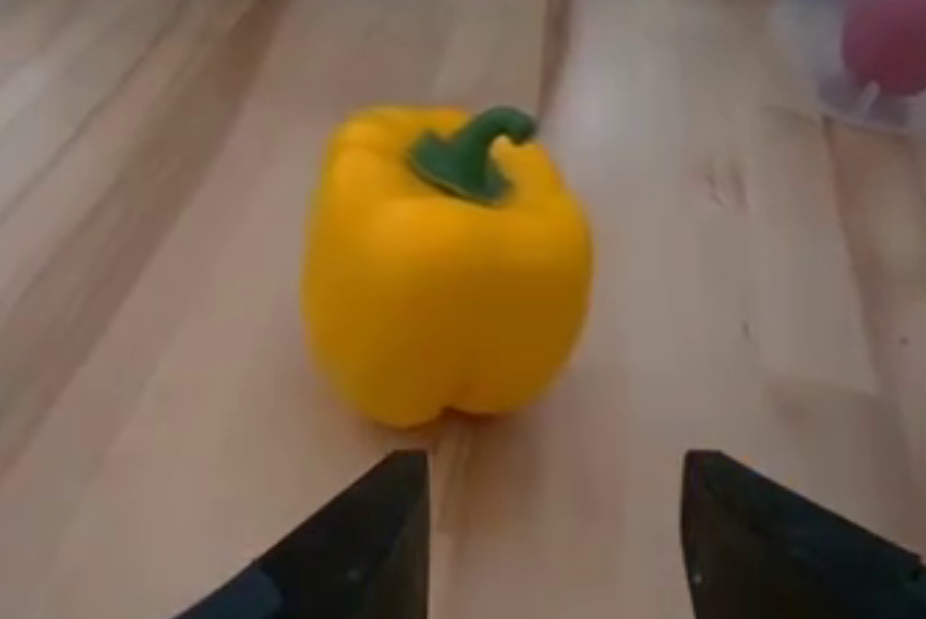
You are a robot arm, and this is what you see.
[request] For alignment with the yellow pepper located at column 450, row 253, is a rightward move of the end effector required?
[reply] Nope.
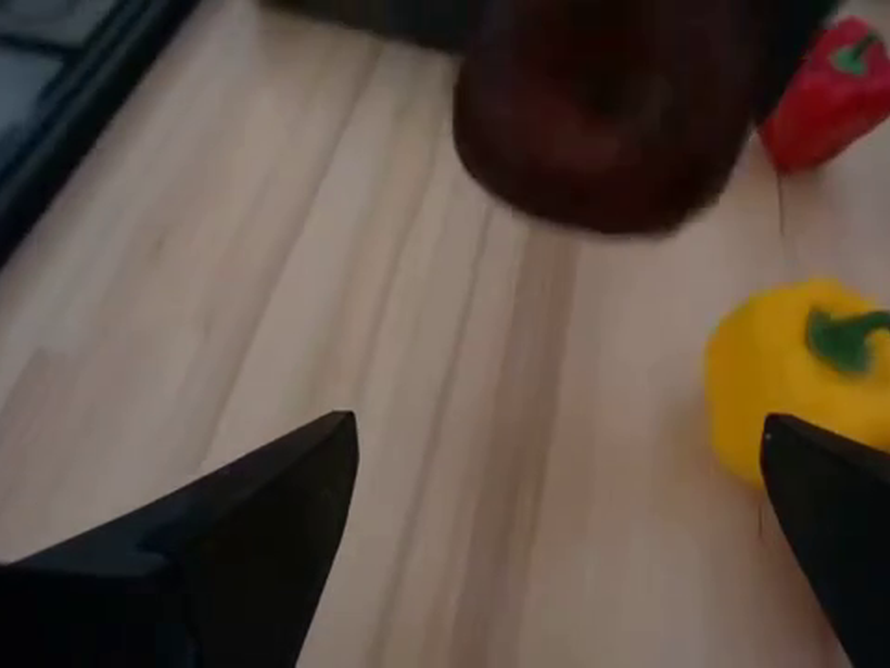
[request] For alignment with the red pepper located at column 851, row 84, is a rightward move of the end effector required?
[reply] Yep.
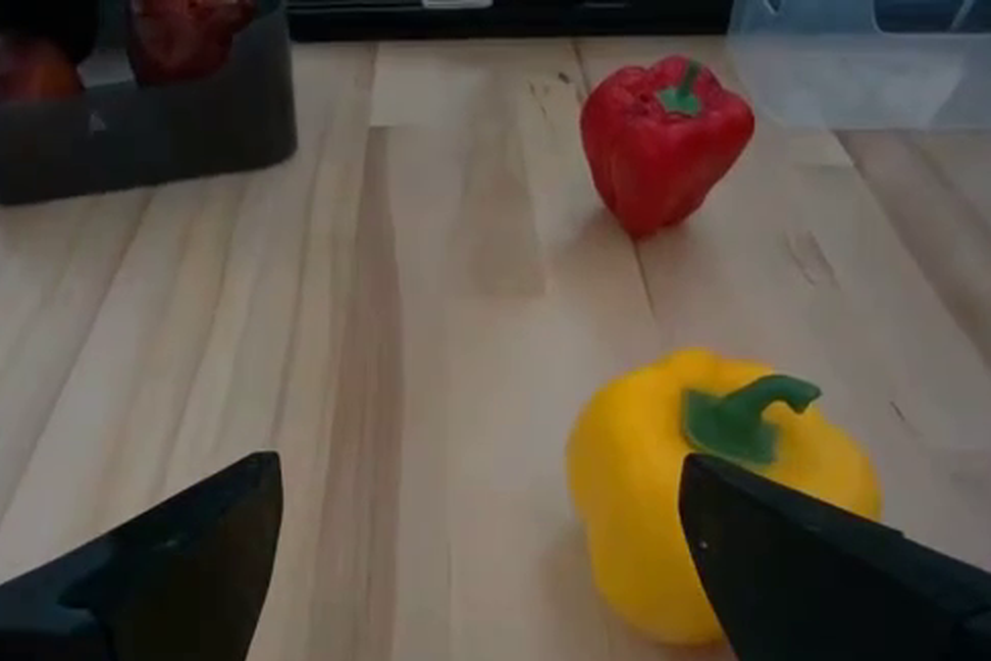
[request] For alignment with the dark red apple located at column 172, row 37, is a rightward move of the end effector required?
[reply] Nope.
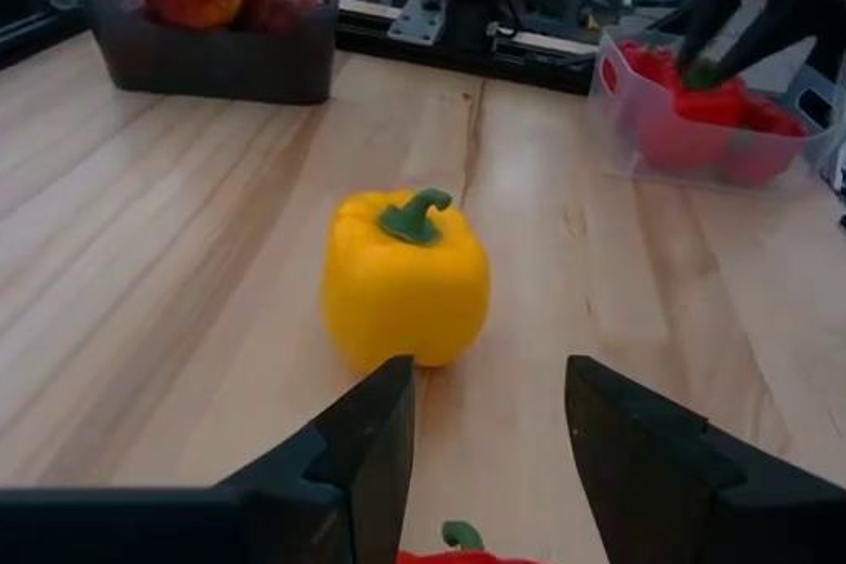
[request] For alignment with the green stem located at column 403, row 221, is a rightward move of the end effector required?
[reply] Nope.
